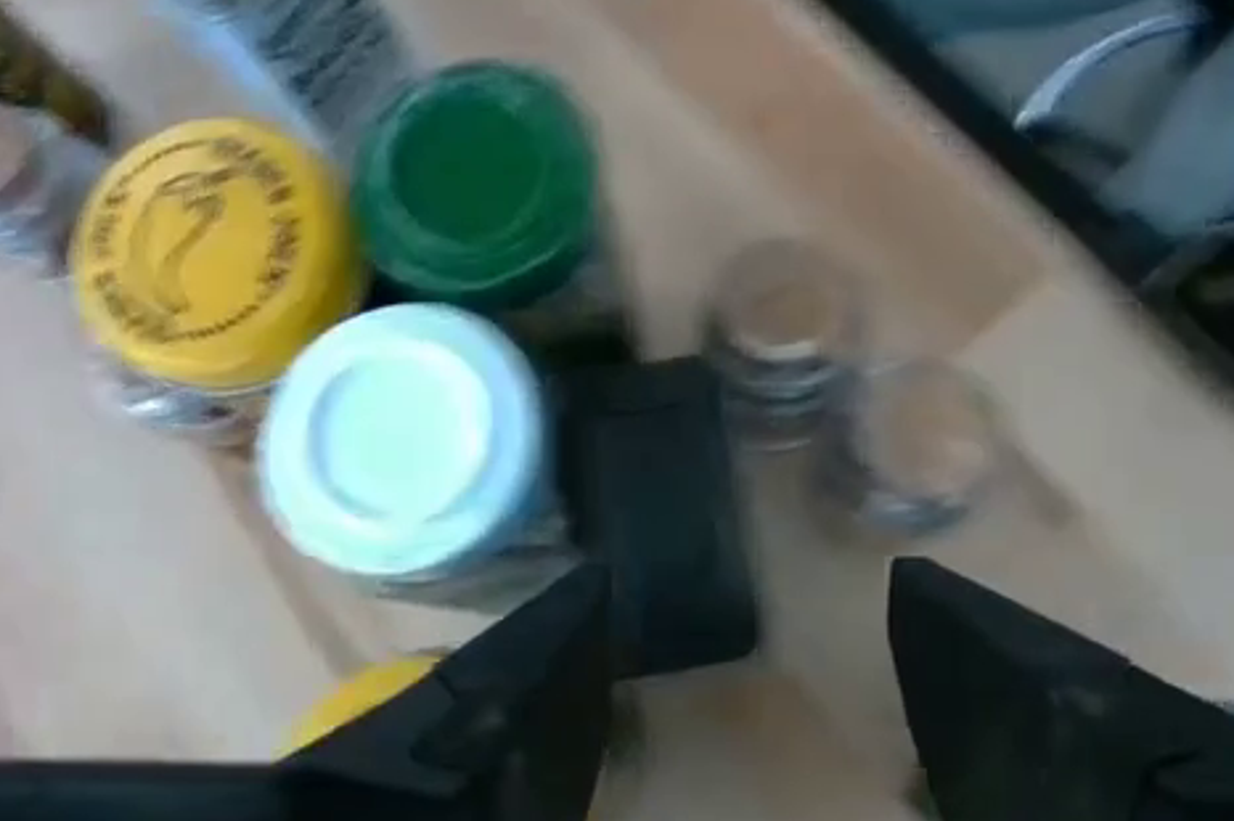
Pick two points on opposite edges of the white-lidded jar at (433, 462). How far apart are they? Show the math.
Real size ≈ 4.7 cm
Edges: (262, 496), (550, 439)
Apparent size = sqrt((550 - 262)^2 + (496 - 439)^2) = 294 px
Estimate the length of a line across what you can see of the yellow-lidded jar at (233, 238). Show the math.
Real size ≈ 4.9 cm
Edges: (120, 365), (309, 154)
Apparent size = sqrt((309 - 120)^2 + (365 - 154)^2) = 283 px
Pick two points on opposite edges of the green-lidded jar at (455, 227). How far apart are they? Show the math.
Real size ≈ 4.2 cm
Edges: (365, 243), (605, 201)
Apparent size = sqrt((605 - 365)^2 + (243 - 201)^2) = 244 px
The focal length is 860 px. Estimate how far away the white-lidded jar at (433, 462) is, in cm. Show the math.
Distance from the camera = focal length * real size / apparent size = 860 * 4.7 / 294 = 13.7 cm
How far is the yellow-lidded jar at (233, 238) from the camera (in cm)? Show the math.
Distance from the camera = focal length * real size / apparent size = 860 * 4.9 / 283 = 14.9 cm
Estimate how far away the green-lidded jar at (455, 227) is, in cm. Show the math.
Distance from the camera = focal length * real size / apparent size = 860 * 4.2 / 244 = 14.8 cm
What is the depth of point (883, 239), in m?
0.255
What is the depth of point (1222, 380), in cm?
23.6
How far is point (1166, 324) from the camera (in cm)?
23.6
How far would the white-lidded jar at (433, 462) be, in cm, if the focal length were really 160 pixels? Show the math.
Distance from the camera = focal length * real size / apparent size = 160 * 4.7 / 294 = 2.6 cm
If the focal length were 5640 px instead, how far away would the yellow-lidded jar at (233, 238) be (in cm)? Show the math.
Distance from the camera = focal length * real size / apparent size = 5640 * 4.9 / 283 = 97.7 cm
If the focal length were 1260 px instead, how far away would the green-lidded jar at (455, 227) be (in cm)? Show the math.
Distance from the camera = focal length * real size / apparent size = 1260 * 4.2 / 244 = 21.7 cm
